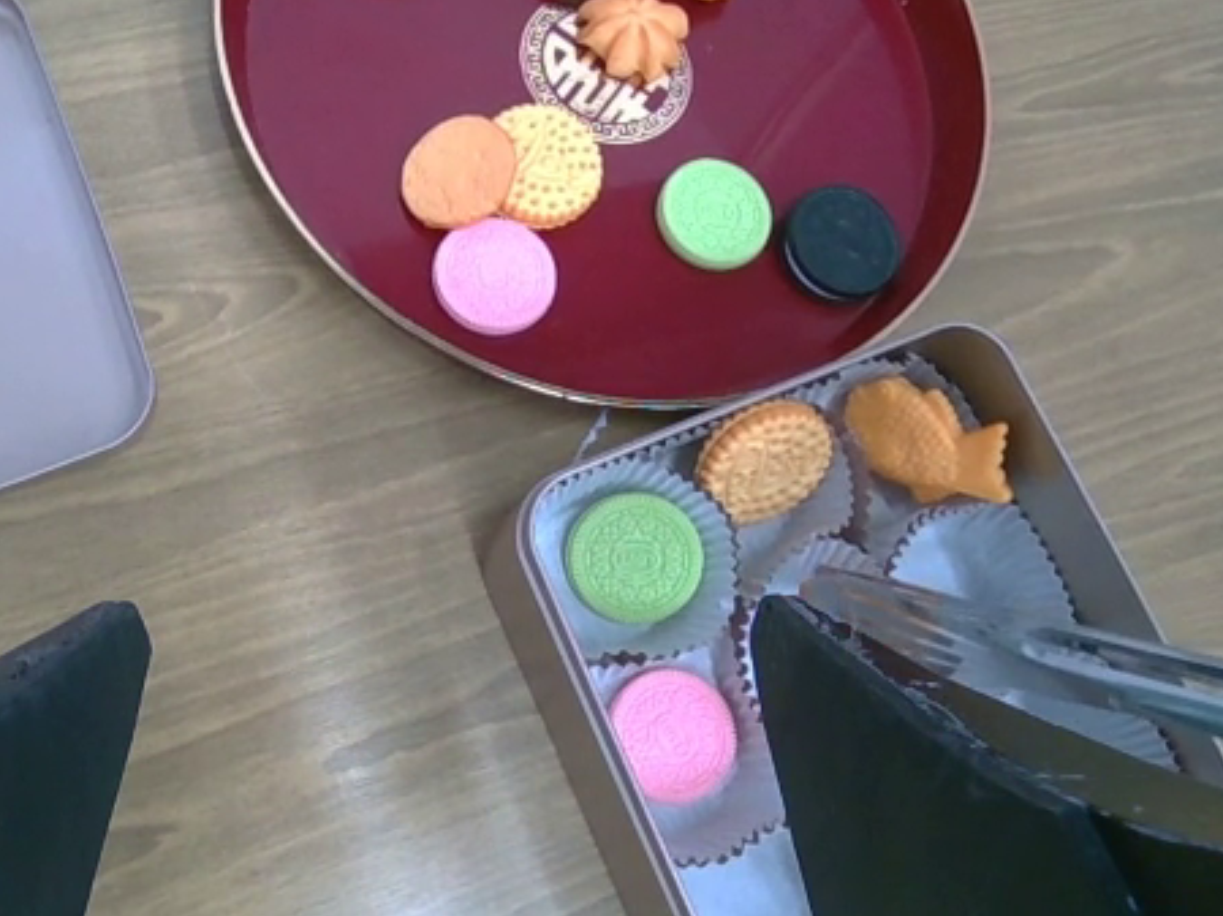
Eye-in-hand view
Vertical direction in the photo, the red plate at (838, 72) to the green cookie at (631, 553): down.
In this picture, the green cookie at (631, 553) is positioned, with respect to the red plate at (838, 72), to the left.
